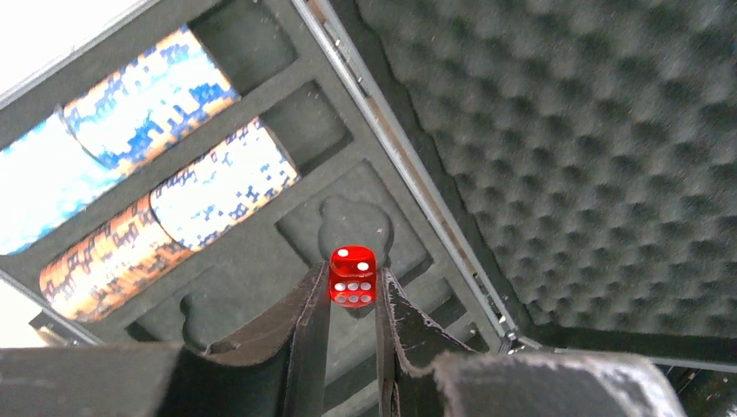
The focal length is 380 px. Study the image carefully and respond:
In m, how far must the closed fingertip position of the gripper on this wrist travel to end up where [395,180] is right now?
0.091

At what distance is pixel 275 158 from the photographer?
0.607 ft

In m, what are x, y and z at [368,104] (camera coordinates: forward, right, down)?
(0.204, -0.003, -0.057)

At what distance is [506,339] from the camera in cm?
29.7

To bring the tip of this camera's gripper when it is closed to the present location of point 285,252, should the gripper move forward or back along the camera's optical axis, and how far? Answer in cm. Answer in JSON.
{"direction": "forward", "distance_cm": 7.4}

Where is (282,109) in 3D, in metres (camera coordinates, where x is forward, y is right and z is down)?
(0.214, -0.052, -0.058)

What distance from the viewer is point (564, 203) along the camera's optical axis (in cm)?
22.2

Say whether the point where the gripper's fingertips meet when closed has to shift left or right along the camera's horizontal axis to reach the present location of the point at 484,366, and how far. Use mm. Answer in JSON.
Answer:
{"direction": "right", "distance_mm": 17}

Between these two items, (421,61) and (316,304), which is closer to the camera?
(316,304)

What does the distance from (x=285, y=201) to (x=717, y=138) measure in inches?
8.26

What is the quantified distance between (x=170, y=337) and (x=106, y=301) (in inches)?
2.27

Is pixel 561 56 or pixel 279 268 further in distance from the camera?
pixel 279 268

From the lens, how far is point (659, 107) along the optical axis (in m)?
0.166

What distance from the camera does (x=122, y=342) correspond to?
0.218 meters

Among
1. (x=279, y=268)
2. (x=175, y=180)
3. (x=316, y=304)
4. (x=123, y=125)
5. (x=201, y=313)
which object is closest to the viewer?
(x=316, y=304)

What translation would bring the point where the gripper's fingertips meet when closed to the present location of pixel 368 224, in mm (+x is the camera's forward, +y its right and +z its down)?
(106, 4, -15)

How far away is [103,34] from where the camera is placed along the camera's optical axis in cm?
16.4

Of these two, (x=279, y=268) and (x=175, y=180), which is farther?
(x=279, y=268)

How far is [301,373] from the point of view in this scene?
2.83 inches

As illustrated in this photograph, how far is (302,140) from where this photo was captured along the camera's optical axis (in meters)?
0.224

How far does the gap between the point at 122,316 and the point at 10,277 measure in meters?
0.055

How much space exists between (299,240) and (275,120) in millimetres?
73

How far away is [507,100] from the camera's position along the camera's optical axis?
0.193 m

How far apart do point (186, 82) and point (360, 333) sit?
18.4 centimetres

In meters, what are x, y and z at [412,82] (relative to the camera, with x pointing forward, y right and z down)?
(0.205, 0.021, -0.070)

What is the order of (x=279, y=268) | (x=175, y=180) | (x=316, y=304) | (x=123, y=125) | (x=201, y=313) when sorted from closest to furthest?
1. (x=316, y=304)
2. (x=123, y=125)
3. (x=175, y=180)
4. (x=279, y=268)
5. (x=201, y=313)

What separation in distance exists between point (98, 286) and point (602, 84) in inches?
10.26
